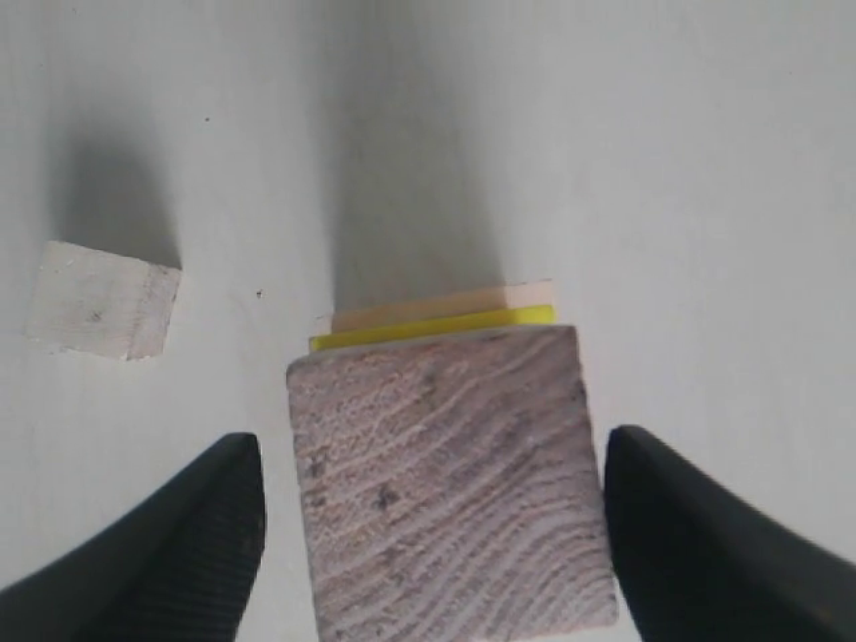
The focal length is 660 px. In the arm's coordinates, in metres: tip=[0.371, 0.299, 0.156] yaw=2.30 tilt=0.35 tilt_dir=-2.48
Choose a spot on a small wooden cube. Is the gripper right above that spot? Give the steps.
Small wooden cube: at (102, 304)
Going straight down, the gripper lands at: (434, 479)
Error right in the picture ≈ -0.119 m
Error up in the picture ≈ 0.027 m
Picture right, in the arm's axes = (cos(yaw), sin(yaw)) = (cos(2.30), sin(2.30)) = (-0.666, 0.746)
Picture up, in the arm's axes = (-sin(yaw), cos(yaw)) = (-0.746, -0.666)
Move = error right × picture right + error up × picture up = -0.119 × (-0.666, 0.746) + 0.027 × (-0.746, -0.666) = (0.059, -0.107) m
New position = tip + move = (0.371, 0.299) + (0.059, -0.107) = (0.430, 0.192) m
Length of the move = √(0.059² + (-0.107)²) = 0.122 m
Lined up (within 0.02 m)? 0.122 ≥ 0.02, so no
